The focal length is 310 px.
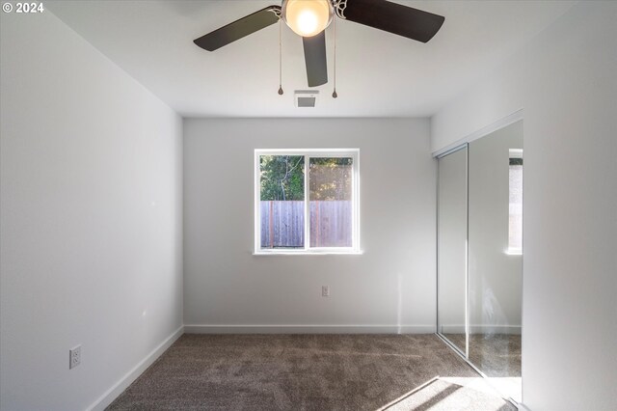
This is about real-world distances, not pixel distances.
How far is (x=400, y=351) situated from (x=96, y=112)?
324 centimetres

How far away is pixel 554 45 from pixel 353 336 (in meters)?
3.01

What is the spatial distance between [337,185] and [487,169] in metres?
1.60

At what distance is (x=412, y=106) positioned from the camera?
3.15m

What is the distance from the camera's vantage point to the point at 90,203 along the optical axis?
200 cm

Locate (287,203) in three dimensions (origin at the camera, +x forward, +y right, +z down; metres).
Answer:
(3.66, -0.25, -0.03)

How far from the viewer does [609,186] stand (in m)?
1.43

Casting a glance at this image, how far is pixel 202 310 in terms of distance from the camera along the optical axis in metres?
3.48

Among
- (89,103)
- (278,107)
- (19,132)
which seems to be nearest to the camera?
(19,132)

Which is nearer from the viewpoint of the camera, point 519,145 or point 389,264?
point 519,145

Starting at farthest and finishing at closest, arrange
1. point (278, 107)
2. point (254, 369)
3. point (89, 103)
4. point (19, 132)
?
1. point (278, 107)
2. point (254, 369)
3. point (89, 103)
4. point (19, 132)

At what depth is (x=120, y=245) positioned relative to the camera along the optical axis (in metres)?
2.33

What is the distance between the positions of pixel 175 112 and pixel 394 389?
131 inches

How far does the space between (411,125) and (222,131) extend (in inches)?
85.0

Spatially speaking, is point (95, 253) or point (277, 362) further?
point (277, 362)

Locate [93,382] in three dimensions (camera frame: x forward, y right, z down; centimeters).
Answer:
(203, -141, 116)

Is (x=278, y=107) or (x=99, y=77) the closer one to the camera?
(x=99, y=77)

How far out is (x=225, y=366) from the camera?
273 centimetres

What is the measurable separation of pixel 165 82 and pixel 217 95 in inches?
17.2

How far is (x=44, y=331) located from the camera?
165 cm

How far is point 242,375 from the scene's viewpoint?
2.57 m

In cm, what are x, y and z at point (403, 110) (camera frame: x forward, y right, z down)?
(327, 101, -101)

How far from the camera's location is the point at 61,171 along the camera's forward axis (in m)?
1.76
